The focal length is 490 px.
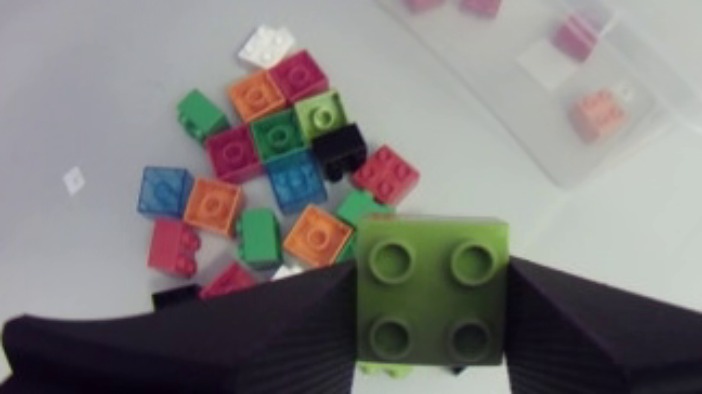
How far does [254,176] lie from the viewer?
0.33m

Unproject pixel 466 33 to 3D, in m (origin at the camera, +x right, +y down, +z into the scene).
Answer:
(0.073, -0.105, 0.298)

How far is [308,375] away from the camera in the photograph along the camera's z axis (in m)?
0.07

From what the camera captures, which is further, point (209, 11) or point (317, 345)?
point (209, 11)

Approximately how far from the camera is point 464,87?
356 millimetres

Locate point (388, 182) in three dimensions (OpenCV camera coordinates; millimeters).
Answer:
(24, -9, 308)

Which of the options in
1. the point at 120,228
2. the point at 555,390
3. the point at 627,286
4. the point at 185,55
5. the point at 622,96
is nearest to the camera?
the point at 555,390

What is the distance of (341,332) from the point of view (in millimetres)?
91

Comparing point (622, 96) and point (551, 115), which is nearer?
point (622, 96)

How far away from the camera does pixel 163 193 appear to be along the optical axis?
309 millimetres

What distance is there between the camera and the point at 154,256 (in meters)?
0.28

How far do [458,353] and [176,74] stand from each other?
1.091 feet

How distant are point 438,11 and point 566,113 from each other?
4.46 inches

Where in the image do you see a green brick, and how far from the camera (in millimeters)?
(434, 295), 103 millimeters

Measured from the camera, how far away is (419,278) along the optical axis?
0.10 m

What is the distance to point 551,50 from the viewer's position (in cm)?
23.3

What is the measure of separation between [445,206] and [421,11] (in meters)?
0.14

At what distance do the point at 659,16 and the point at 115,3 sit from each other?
46.4 cm
